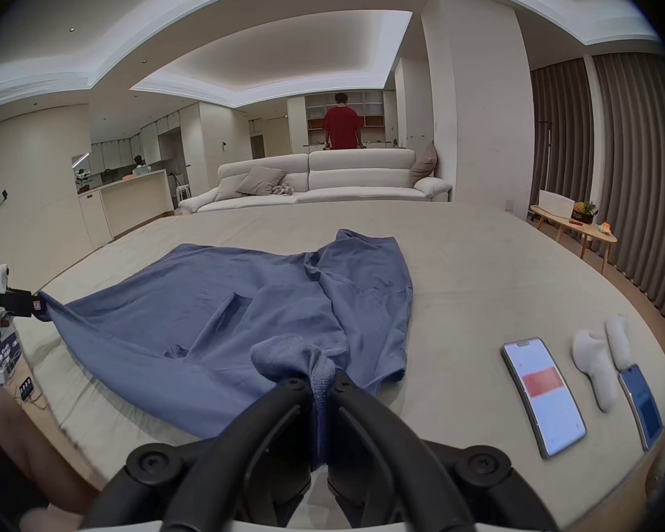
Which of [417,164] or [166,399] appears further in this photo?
[417,164]

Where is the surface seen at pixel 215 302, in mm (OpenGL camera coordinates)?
(-171, -52, -306)

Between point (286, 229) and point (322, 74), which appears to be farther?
point (322, 74)

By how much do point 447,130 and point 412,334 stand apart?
6.446 feet

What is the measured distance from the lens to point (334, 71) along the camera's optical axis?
369.5 cm

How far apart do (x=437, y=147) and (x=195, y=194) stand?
16.003ft

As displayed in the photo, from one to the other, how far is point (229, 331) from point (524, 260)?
2.032 feet

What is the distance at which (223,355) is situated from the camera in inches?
7.95

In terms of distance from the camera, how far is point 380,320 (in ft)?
0.927

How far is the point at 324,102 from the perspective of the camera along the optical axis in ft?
15.566

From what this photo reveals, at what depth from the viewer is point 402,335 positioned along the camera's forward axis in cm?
24.9

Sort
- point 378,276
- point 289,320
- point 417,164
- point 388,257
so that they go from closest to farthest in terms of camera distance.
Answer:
1. point 289,320
2. point 378,276
3. point 388,257
4. point 417,164

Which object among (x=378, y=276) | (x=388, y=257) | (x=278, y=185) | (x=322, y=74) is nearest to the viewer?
(x=378, y=276)

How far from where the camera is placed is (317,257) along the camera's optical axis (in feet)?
1.477

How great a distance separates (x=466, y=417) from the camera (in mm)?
170

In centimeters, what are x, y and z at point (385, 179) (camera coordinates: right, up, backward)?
(53.8, 87.4, -218.7)

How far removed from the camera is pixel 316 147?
5281 millimetres

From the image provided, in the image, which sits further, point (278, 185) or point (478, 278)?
point (278, 185)

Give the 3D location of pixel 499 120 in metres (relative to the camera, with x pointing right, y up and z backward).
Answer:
(1.341, 1.157, -1.274)

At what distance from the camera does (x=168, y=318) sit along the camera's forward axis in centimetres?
26.2

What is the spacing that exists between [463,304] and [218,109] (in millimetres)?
6080

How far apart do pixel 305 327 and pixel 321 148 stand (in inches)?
231.65

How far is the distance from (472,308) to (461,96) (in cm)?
182.0
